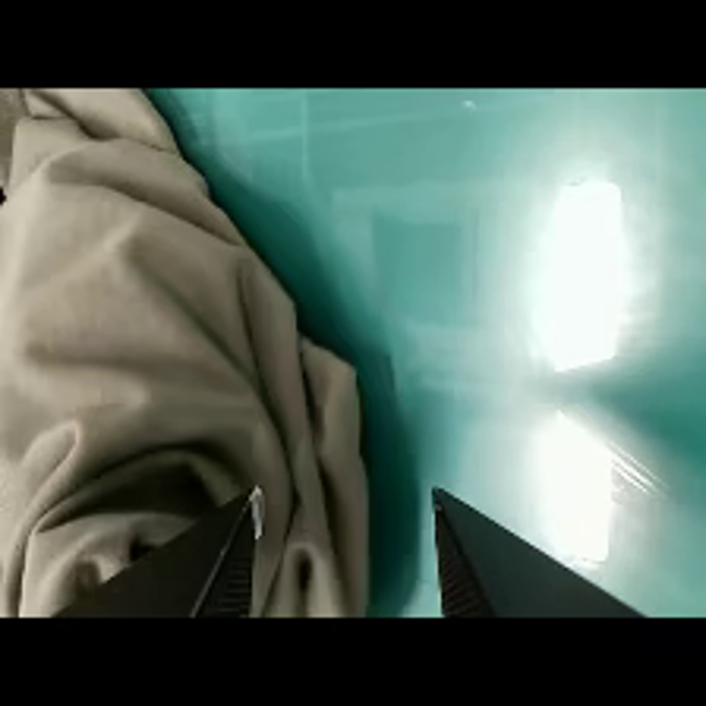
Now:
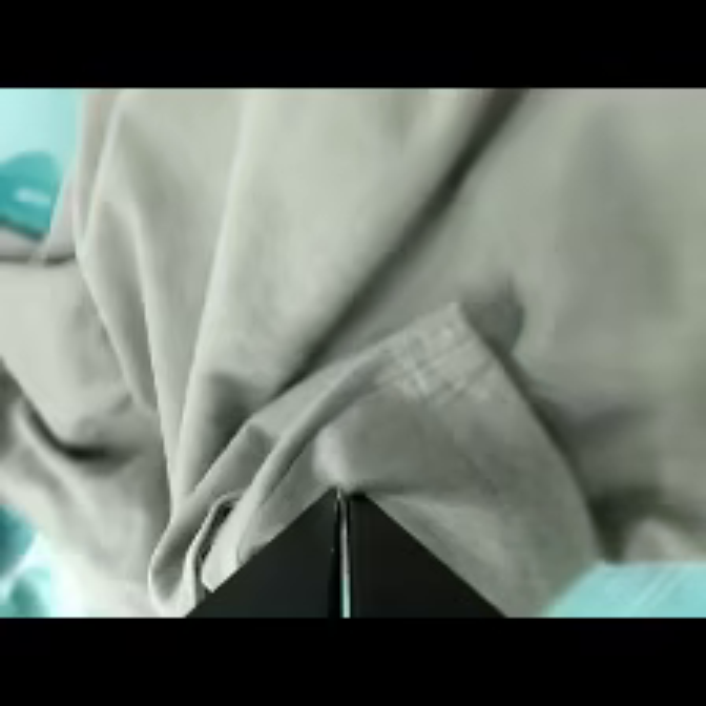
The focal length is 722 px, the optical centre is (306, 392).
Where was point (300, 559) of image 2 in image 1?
on the gripper
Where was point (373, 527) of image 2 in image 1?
on the gripper
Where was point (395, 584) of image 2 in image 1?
on the gripper
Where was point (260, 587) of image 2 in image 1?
on the gripper
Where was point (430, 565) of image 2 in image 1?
on the gripper
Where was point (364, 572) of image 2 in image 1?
on the gripper
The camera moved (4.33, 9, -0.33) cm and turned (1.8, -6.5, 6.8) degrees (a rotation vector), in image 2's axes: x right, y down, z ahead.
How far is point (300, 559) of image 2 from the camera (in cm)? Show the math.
In image 1: it moves with the camera, so can't triangulate
Estimated depth ≈ 14.9 cm
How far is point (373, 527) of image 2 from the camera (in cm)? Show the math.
In image 1: it moves with the camera, so can't triangulate
Estimated depth ≈ 16.6 cm
